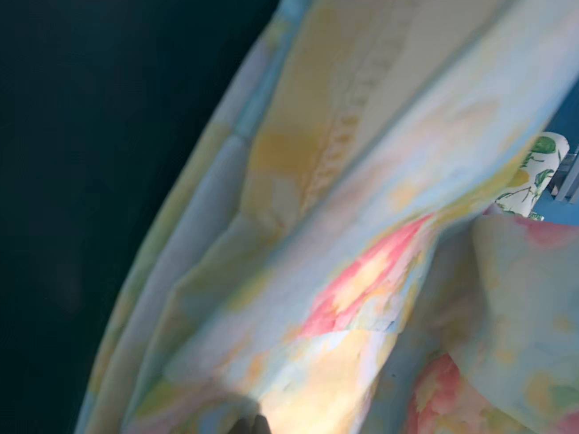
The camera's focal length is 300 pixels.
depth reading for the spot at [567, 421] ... 4.0 in
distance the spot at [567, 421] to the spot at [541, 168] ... 10.0 in
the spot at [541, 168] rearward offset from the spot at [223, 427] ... 8.7 in
